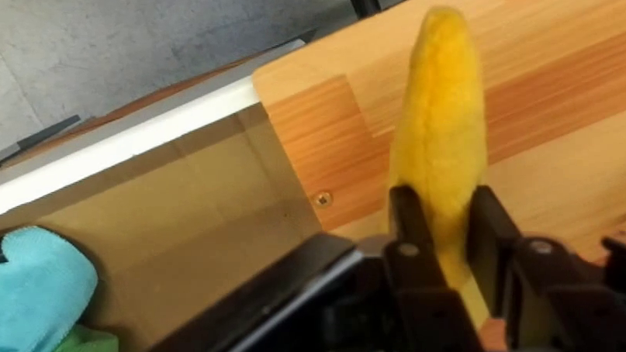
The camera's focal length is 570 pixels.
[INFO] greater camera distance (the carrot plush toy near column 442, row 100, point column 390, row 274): carrot plush toy near column 442, row 100
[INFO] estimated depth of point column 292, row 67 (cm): 23
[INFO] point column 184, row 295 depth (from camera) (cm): 38
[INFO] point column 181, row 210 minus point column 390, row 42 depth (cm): 12
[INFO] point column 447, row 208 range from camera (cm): 15
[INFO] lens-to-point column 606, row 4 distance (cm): 22
